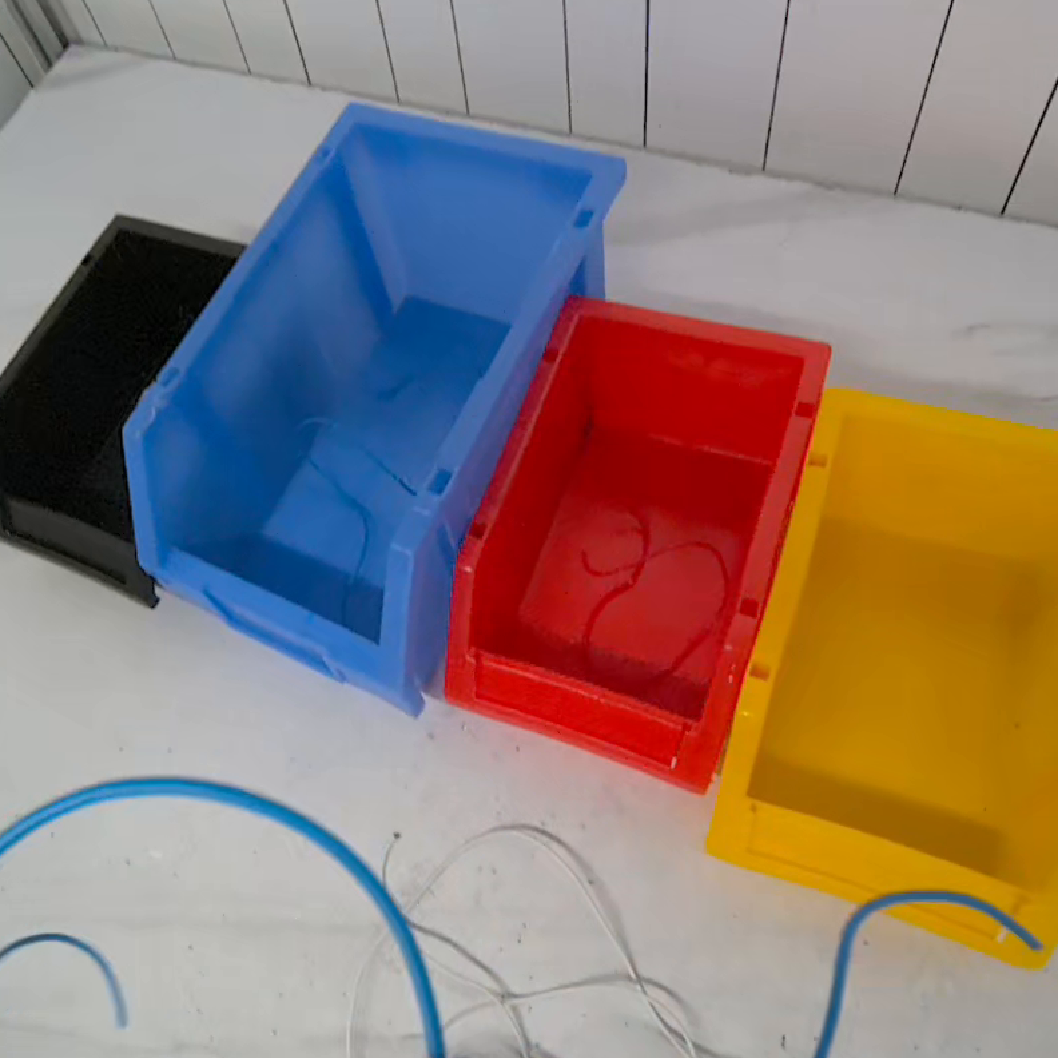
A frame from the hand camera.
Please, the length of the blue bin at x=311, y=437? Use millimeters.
248
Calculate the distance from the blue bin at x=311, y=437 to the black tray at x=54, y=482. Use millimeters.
154
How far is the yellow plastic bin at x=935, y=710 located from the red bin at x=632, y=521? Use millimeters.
157
